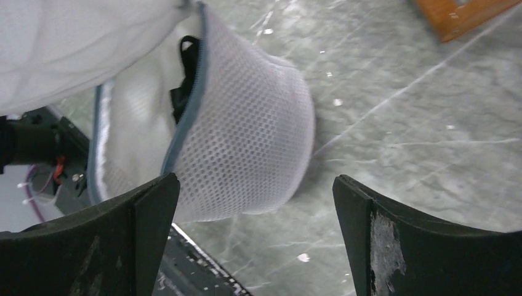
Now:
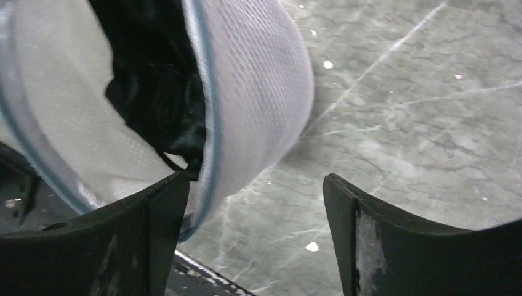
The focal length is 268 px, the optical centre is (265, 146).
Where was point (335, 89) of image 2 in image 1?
[341, 123]
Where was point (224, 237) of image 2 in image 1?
[231, 235]
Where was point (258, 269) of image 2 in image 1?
[255, 269]
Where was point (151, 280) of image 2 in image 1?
on the gripper
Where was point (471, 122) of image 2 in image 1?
[458, 169]
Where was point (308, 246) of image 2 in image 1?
[299, 257]
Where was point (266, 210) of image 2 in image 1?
[269, 218]
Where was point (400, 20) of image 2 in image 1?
[403, 73]
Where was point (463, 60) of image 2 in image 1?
[456, 113]
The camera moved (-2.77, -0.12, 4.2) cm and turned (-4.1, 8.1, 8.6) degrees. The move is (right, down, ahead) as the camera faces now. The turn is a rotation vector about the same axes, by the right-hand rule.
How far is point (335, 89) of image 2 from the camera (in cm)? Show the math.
Match in image 1: (341, 123)
Lens distortion: small
With the camera's turn undone = (341, 123) rotated by (4.1, -8.1, -8.6) degrees = (296, 96)
Parallax in x = 296 - 335 = -39 px
Pixels from centre = 296 - 265 = 31 px
Depth = (focal length * move right - pixels from centre * move ahead) / parallax = (268 * (-2.77) - 31 * 4.2) / (-39) = (-742.36 - 130.2) / (-39) = -872.56 / (-39) = 22.4 cm
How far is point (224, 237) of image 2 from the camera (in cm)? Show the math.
Match in image 1: (231, 235)
Lens distortion: small
With the camera's turn undone = (231, 235) rotated by (4.1, -8.1, -8.6) degrees = (205, 223)
Parallax in x = 205 - 224 = -19 px
Pixels from centre = 205 - 265 = -60 px
Depth = (focal length * move right - pixels from centre * move ahead) / parallax = (268 * (-2.77) - (-60) * 4.2) / (-19) = (-742.36 - (-252)) / (-19) = -490.36 / (-19) = 25.8 cm
